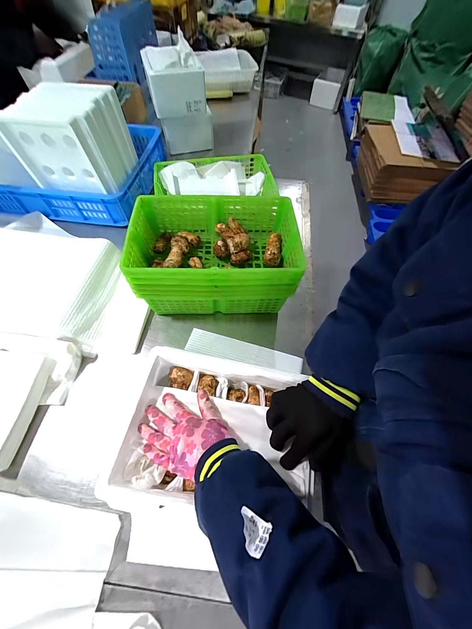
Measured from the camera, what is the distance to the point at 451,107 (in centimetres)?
153.9

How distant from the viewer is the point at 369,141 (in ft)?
5.099

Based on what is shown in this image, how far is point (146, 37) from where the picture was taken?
0.882 meters

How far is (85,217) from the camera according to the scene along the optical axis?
732mm

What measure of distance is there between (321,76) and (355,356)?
2.753 metres

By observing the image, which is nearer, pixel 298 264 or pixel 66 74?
pixel 298 264

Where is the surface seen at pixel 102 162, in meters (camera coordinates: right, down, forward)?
(-0.334, -0.381, 0.618)

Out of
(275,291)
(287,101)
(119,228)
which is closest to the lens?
(275,291)

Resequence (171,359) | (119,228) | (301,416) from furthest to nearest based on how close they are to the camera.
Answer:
(119,228) → (171,359) → (301,416)

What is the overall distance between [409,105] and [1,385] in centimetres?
279.1

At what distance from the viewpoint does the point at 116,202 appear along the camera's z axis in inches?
26.46

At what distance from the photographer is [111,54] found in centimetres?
83.5

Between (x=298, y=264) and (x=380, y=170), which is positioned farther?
(x=380, y=170)

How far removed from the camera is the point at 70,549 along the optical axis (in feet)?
1.264

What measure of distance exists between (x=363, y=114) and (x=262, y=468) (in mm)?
2302

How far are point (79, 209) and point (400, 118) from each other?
2.121 metres

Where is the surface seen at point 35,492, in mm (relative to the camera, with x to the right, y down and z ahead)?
(-351, 312, 433)

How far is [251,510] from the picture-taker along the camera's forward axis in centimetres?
25.4

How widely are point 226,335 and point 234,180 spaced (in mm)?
475

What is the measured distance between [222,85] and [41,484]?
4.751 ft

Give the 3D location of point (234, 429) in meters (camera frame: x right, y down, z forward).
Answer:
(-0.002, 0.184, 0.398)

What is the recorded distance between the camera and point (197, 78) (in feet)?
2.416

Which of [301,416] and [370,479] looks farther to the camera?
[301,416]
